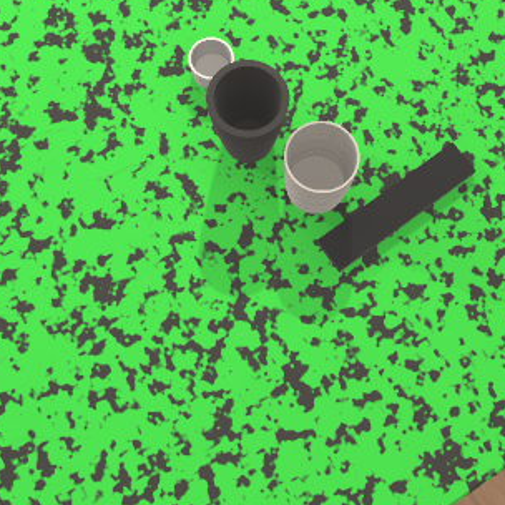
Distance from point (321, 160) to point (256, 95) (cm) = 6
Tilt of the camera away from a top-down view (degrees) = 13
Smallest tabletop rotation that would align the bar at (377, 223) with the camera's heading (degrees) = 54
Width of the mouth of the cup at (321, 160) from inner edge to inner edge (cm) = 4
